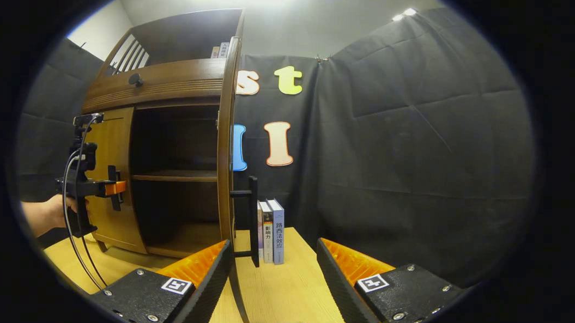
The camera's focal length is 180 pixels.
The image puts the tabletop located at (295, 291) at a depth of 383 mm.
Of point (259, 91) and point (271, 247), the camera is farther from point (259, 91).
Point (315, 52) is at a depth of 1265 mm.
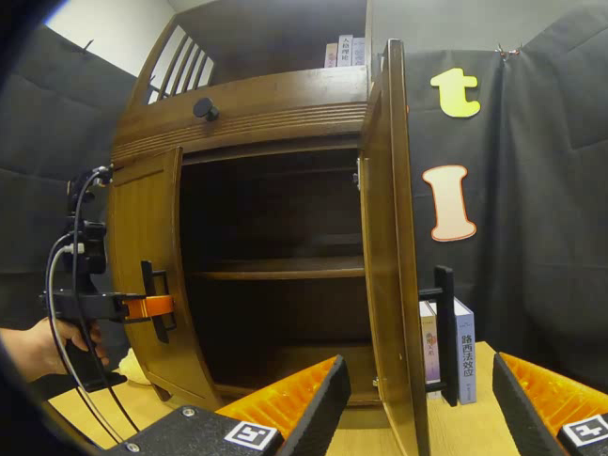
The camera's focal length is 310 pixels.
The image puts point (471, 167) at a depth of 1043 mm.
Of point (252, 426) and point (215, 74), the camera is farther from point (215, 74).
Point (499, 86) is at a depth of 994 mm.
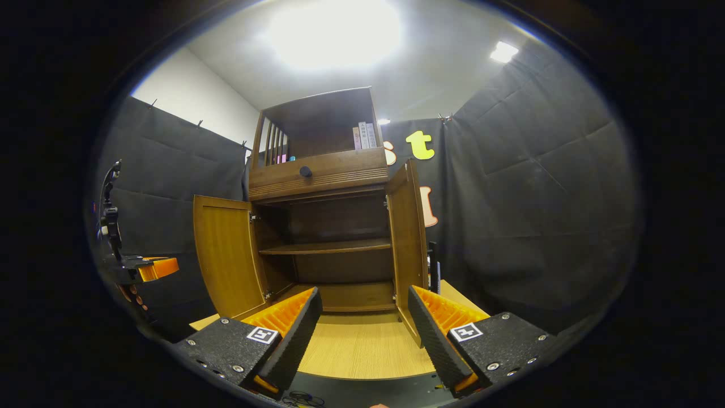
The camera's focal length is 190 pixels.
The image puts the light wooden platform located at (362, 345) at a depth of 438 mm.
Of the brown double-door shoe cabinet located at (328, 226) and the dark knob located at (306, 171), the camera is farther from the brown double-door shoe cabinet.
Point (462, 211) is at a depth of 1101 mm.
